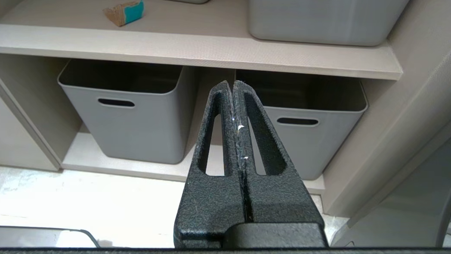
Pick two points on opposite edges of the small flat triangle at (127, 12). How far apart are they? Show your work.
True size: about 7.5 cm
Opposite edges: (108, 19), (144, 7)
Size in pixels = sqrt((144 - 108)^2 + (19 - 7)^2) = 38 px
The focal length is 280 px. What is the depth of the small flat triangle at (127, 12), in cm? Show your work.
Depth = focal length * true size / size in pixels = 280 * 7.5 / 38 = 55.3 cm
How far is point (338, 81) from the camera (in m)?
0.66
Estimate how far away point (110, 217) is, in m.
0.71
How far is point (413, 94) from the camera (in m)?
0.42
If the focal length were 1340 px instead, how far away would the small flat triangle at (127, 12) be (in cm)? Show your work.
Depth = focal length * true size / size in pixels = 1340 * 7.5 / 38 = 264.5 cm
